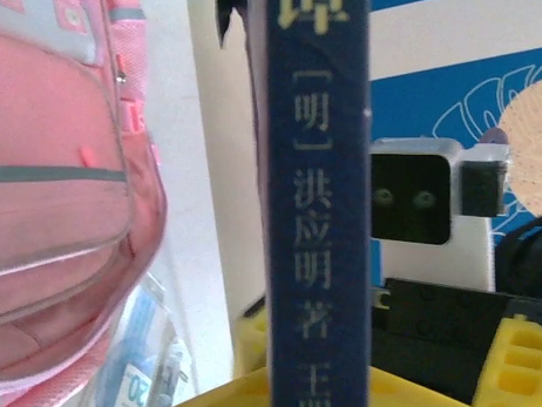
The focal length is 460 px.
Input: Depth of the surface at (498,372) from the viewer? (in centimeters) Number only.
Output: 14.0
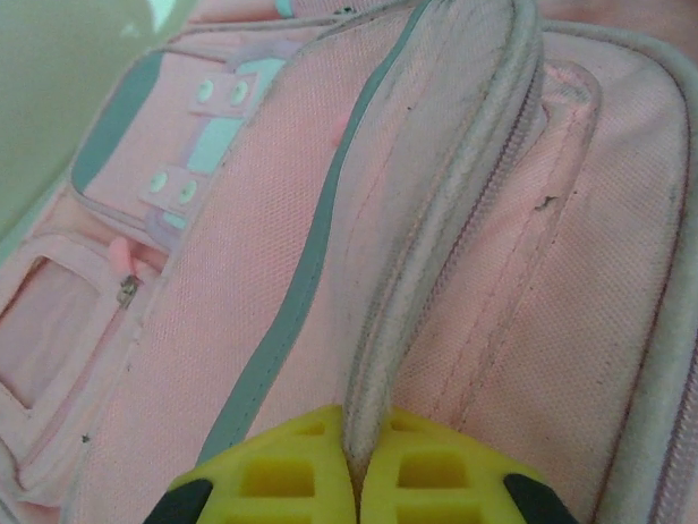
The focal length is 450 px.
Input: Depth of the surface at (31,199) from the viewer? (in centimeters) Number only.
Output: 37.5
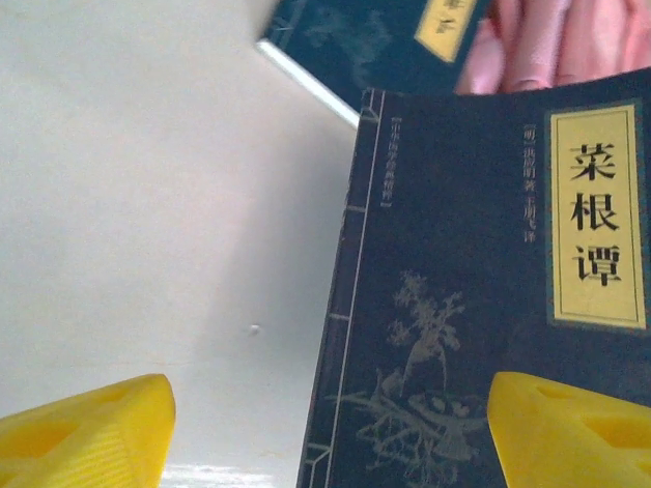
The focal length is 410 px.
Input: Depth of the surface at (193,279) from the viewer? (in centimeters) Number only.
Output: 19.3
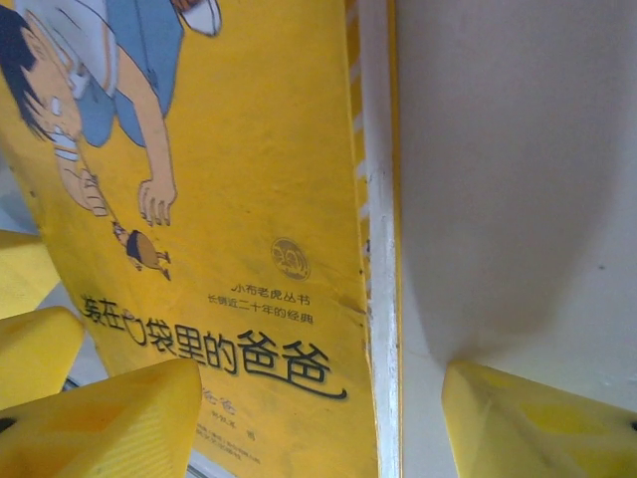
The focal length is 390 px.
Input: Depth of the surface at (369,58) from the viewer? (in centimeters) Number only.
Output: 6.4
